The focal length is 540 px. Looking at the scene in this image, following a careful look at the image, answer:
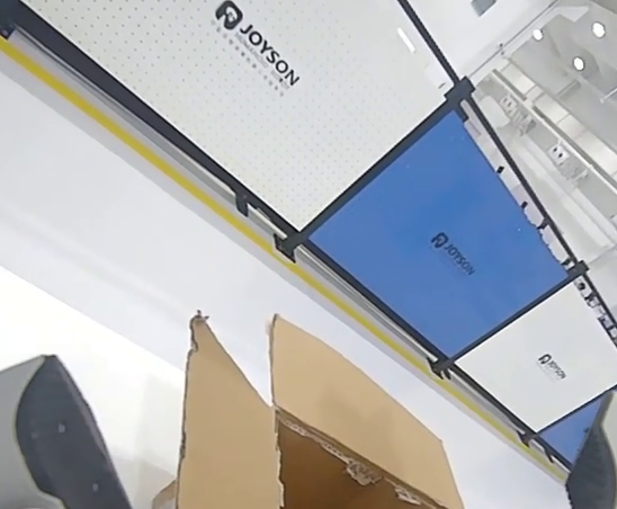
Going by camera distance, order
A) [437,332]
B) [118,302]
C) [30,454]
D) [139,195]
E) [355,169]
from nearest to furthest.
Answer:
[30,454], [118,302], [139,195], [355,169], [437,332]

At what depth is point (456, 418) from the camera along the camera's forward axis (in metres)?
3.263

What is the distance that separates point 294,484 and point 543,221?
111.84 inches

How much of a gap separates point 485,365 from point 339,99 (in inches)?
80.95

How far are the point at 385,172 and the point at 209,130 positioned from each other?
0.825m

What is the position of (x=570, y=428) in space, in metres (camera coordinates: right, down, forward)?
(2.098, 1.360, 4.017)

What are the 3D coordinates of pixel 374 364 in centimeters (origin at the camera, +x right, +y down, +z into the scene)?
(35.5, 58.0, 282.6)

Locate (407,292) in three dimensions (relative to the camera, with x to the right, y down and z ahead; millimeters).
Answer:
(566, 213, 3088)

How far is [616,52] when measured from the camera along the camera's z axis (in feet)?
21.941

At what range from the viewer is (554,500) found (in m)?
3.765

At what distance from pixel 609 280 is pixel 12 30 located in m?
6.185

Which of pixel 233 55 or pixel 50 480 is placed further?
pixel 233 55

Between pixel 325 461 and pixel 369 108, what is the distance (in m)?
2.199

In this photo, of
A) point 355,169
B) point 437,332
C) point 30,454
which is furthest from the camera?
point 437,332

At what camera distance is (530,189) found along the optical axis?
286.0cm

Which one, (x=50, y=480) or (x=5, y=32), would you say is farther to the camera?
(x=5, y=32)

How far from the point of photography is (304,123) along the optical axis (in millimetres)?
2503

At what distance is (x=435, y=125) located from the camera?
258.0 cm

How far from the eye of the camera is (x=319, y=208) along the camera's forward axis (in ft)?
8.952

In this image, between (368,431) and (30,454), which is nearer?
(30,454)

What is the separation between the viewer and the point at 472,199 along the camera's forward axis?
2.819 m

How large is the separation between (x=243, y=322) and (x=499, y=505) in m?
1.973

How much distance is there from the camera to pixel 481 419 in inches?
142.74
